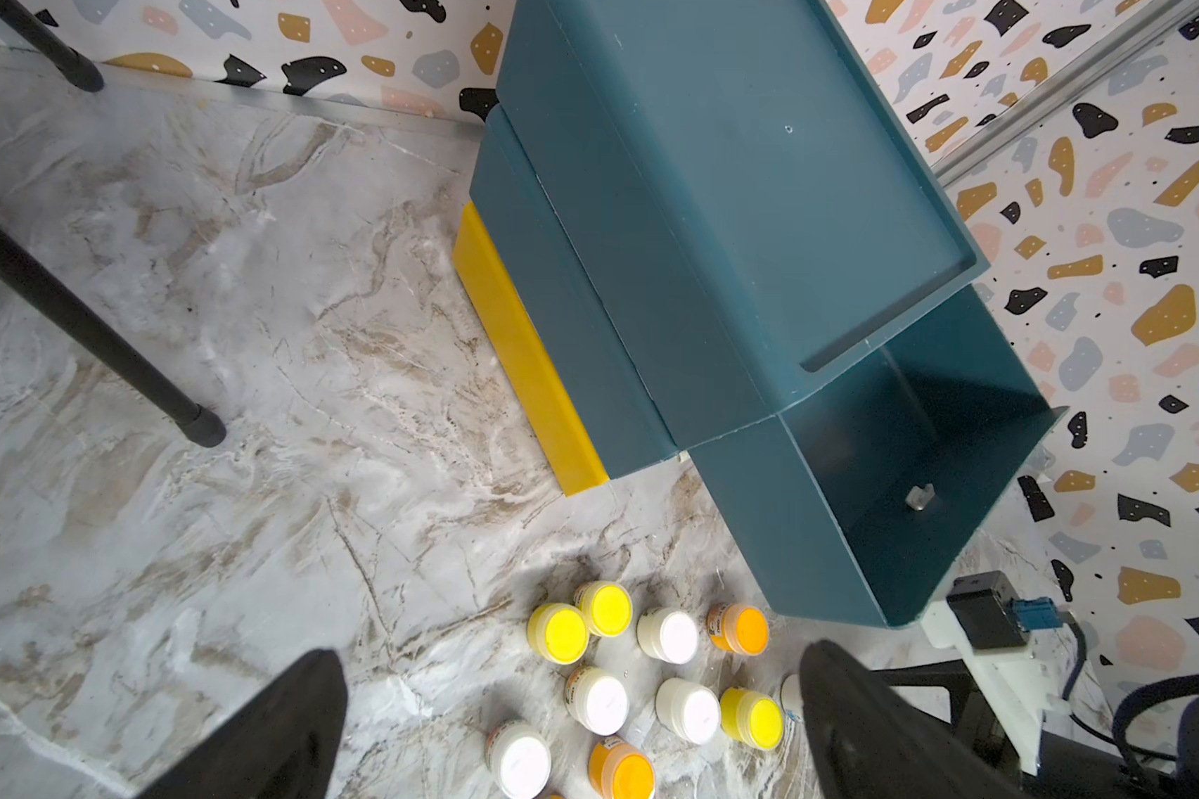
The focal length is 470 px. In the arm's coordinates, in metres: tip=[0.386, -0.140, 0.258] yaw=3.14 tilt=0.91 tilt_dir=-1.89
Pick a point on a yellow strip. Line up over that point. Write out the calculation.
Yellow strip: at (501, 311)
Going straight down, the gripper lands at: (429, 625)
Offset right in the image: about 0.023 m
Offset up in the image: about 0.191 m
Image right, in the arm's axes = (cos(yaw), sin(yaw)) = (cos(3.14), sin(3.14)) = (-1.000, 0.002)
Image up, in the arm's axes = (-sin(yaw), cos(yaw)) = (-0.002, -1.000)
Move = offset right * image right + offset up * image up = 0.023 * (-1.000, 0.002) + 0.191 * (-0.002, -1.000) = (-0.023, -0.191) m
New position = tip + move = (0.386, -0.140) + (-0.023, -0.191) = (0.363, -0.331) m
Length of the move = sqrt((-0.023)^2 + (-0.191)^2) = 0.192 m
Lined up before the move (within 0.02 m)? 0.192 >= 0.02, so no
